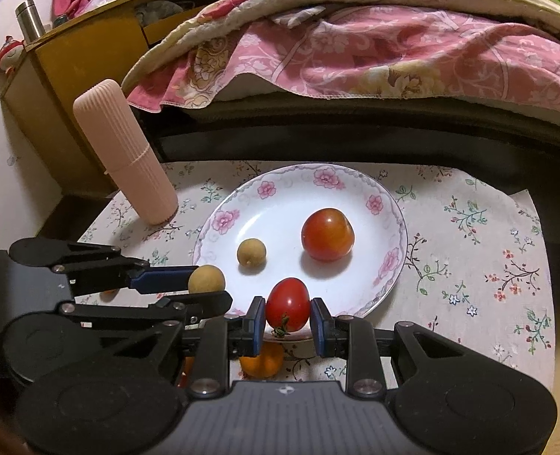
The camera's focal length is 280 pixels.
How far from the camera would you say the point at <291, 193> is?
[A] 11 inches
[B] 23 inches
Answer: A
How far from the camera would you say the point at <483, 100> is?
[A] 16 inches
[B] 62 inches
[C] 31 inches
[D] 8 inches
Answer: D
How far from the camera would you say the point at <304, 358> is?
[A] 7 inches
[B] 4 inches
Answer: A
How far from the camera would you say the point at <217, 279> is?
[A] 24 inches
[B] 13 inches
[C] 4 inches
[D] 7 inches
Answer: D
How far from the camera would you say the point at <279, 92> is?
[A] 12 inches
[B] 18 inches
Answer: A
How far from the camera would you say the point at <283, 95> is?
[A] 12 inches
[B] 18 inches
Answer: A
